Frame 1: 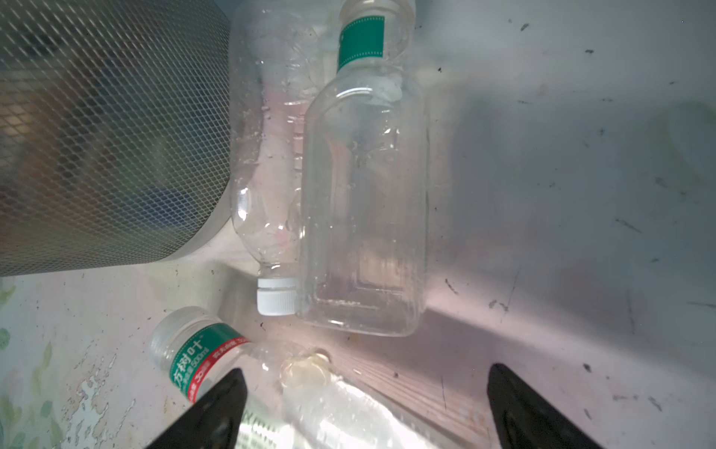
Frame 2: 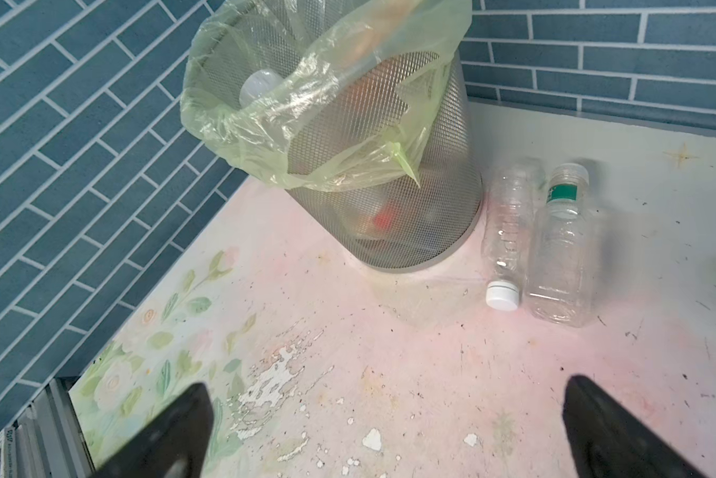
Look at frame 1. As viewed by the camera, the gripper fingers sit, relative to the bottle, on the right.
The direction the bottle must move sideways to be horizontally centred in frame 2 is left.
